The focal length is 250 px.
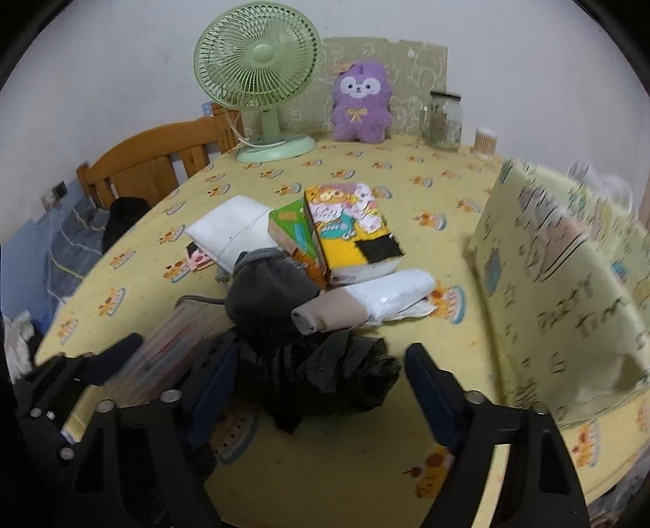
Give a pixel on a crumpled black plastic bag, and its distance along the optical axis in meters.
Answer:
(329, 374), 0.104 meters

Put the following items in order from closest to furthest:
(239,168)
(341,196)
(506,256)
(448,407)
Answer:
(448,407) < (506,256) < (341,196) < (239,168)

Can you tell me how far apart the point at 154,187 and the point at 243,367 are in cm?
94.8

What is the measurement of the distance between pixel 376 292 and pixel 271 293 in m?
0.060

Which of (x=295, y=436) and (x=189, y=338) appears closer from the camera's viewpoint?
(x=295, y=436)

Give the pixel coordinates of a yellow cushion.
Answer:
(569,293)

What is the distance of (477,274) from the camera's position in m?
0.183

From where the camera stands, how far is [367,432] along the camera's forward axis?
0.108m

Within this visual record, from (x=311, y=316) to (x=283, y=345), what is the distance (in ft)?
0.064

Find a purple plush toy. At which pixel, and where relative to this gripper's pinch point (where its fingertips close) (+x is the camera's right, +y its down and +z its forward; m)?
(362, 106), offset (0.083, -0.410, 0.312)

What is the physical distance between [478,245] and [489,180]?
0.913 feet

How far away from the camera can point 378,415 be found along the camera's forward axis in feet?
0.376

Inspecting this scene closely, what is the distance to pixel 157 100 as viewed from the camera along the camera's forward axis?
0.518 metres

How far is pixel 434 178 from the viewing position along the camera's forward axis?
332 millimetres

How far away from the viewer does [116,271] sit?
0.222 metres

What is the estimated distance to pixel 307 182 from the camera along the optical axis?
33.3 centimetres

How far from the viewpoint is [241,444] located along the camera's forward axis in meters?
0.105

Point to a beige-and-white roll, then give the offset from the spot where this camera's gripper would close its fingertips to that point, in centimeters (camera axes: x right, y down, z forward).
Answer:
[366,305], offset (2.2, -2.3, 0.7)

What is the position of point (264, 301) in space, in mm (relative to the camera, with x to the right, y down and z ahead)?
(-33, 12, 138)

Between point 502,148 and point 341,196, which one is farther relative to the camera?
point 502,148

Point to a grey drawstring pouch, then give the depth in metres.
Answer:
(268, 288), 0.142 metres

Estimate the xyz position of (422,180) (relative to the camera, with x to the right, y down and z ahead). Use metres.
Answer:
(0.145, -0.145, 0.326)
